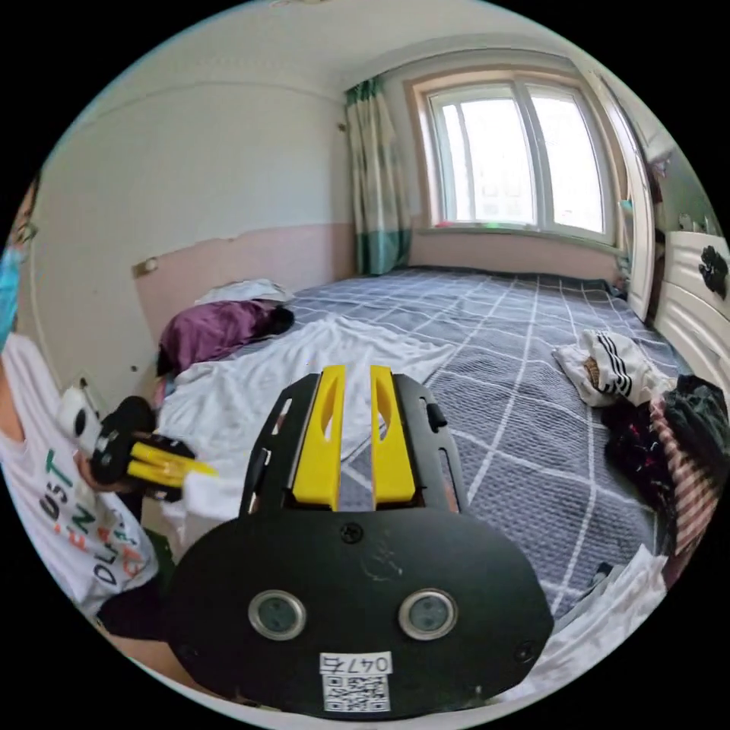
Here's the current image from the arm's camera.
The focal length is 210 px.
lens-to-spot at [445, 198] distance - 164 centimeters
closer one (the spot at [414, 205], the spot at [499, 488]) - the spot at [499, 488]
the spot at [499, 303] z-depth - 93 centimeters
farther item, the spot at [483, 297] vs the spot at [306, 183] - the spot at [306, 183]
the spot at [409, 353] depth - 61 centimeters
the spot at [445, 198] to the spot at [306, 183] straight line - 135 centimeters
